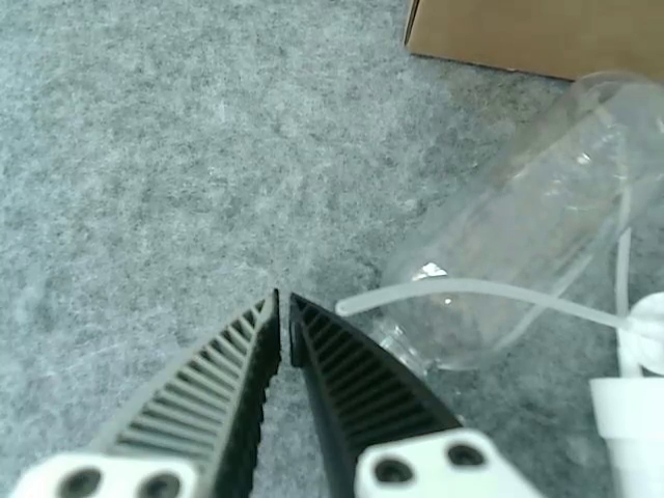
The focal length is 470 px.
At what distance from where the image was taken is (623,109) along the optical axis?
0.15 meters

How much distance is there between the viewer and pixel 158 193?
17.2cm

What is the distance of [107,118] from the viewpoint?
7.03 inches

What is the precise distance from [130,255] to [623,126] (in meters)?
0.17

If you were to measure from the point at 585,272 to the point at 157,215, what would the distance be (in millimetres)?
151

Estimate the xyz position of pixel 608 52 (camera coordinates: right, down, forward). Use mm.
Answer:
(98, -71, 165)

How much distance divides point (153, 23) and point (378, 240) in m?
0.12

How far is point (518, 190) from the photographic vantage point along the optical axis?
15.4 cm

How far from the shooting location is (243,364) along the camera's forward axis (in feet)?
0.34

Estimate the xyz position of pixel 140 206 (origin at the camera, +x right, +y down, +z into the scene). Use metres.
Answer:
(-0.069, -0.017, 0.171)

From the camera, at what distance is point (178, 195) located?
0.17 metres

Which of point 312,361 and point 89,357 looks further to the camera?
point 89,357

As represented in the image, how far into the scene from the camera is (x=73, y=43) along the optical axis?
18.6 cm

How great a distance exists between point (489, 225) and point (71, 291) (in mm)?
146

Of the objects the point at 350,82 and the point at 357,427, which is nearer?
the point at 357,427

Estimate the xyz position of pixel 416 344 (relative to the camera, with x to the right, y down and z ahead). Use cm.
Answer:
(2.8, 3.0, 15.1)

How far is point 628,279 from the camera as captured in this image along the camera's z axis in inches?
6.37

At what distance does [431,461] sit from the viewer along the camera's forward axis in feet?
0.25

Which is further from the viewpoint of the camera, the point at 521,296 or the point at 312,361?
the point at 521,296

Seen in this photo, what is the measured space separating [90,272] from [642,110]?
7.73 inches

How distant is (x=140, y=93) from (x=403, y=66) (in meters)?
0.10
